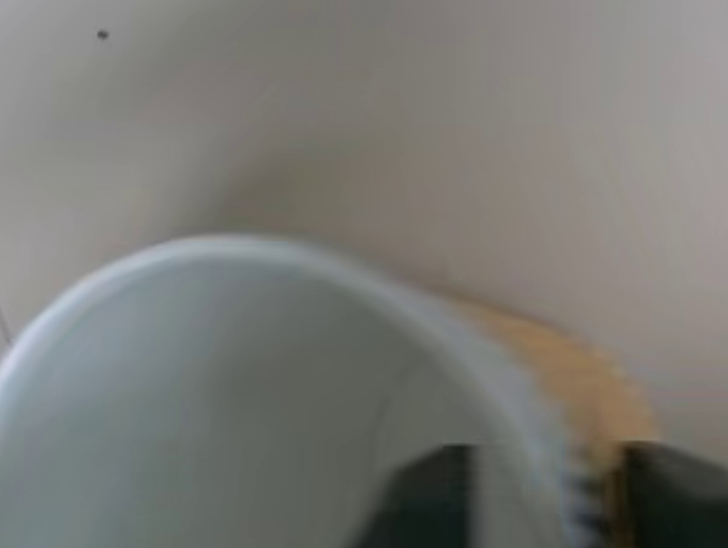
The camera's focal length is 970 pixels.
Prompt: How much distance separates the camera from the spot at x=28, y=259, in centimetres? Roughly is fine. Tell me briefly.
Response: In camera coordinates, the spot at x=28, y=259 has a depth of 23 cm.

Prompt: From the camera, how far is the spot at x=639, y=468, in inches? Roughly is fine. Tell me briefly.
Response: The camera is separated from the spot at x=639, y=468 by 3 in.

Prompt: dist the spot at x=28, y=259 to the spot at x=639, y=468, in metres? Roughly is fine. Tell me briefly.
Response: Measured in 3D, the distance from the spot at x=28, y=259 to the spot at x=639, y=468 is 0.18 m.

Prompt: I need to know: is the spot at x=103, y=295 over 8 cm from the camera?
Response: Yes

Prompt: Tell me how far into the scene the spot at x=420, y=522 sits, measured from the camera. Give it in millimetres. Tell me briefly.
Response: The z-distance from the camera to the spot at x=420, y=522 is 74 mm.

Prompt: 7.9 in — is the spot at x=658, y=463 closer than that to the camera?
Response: Yes

